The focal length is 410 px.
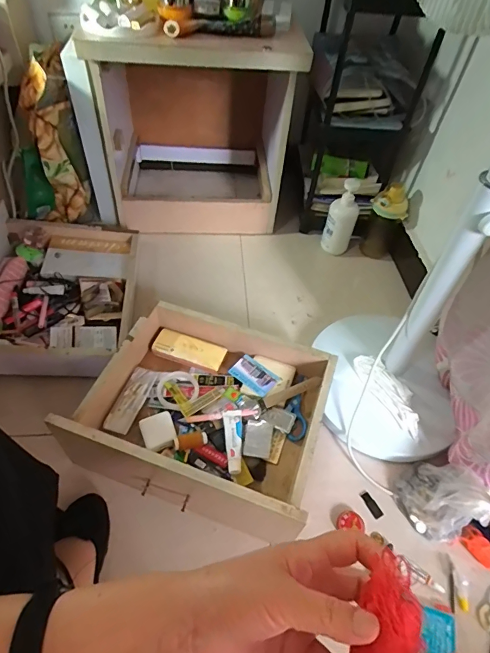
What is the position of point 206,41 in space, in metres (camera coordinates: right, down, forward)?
(-0.078, -0.577, 0.839)

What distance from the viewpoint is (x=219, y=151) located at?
4.234ft

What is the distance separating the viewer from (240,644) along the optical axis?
0.24 metres

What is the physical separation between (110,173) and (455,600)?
3.632 feet

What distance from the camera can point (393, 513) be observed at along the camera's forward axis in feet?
2.30

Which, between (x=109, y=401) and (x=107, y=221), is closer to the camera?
(x=109, y=401)

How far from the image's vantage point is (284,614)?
0.23 m

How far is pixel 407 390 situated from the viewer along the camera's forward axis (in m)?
0.78

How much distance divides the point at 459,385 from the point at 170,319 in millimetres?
549

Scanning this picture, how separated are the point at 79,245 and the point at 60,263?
70 mm

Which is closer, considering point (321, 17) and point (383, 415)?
point (383, 415)

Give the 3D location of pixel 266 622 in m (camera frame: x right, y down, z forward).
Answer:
(0.012, 0.167, 0.234)

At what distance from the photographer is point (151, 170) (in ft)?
4.32

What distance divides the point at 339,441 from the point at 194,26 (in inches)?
33.55

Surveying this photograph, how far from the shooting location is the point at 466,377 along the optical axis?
27.87 inches

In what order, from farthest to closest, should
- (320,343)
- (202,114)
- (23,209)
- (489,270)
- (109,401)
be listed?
(202,114) → (23,209) → (320,343) → (109,401) → (489,270)

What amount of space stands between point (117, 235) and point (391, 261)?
0.73 metres

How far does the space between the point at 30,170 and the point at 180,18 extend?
0.47m

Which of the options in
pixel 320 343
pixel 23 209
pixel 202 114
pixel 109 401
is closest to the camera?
pixel 109 401

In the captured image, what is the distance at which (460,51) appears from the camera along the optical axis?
34.00 inches

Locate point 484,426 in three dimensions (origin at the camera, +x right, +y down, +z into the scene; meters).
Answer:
(0.365, 0.152, 0.632)

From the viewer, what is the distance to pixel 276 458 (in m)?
0.71

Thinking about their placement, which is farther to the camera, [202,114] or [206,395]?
[202,114]
